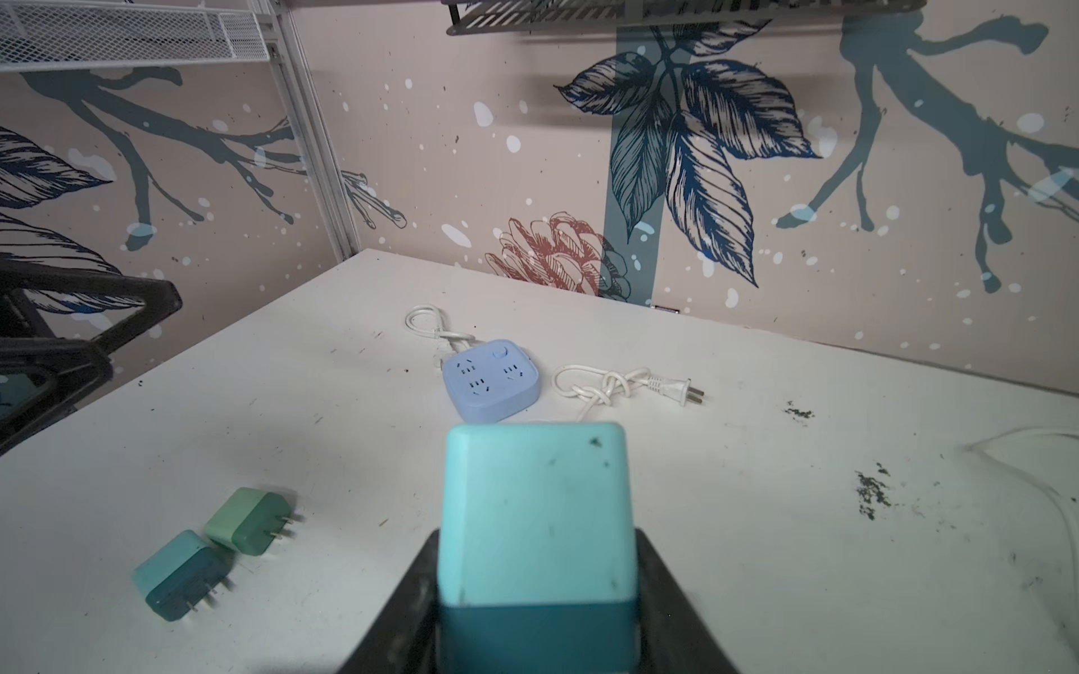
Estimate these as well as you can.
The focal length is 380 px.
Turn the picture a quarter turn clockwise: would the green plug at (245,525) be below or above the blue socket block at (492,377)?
Above.
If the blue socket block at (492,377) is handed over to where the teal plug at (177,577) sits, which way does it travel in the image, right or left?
Left.
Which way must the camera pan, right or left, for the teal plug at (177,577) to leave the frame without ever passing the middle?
Right.
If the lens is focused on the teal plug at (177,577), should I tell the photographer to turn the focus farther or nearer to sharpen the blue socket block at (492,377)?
Farther.
